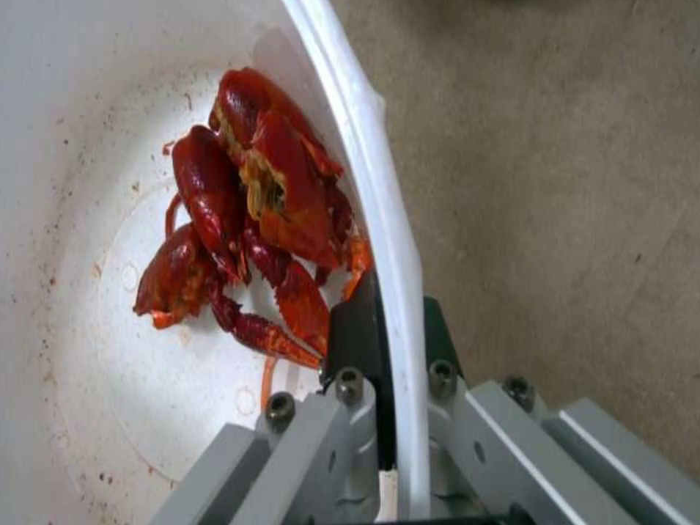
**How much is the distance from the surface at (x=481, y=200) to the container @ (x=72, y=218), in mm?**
641 millimeters

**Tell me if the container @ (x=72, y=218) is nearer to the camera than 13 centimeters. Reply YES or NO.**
NO

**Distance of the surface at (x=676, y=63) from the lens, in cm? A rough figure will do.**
53 centimeters

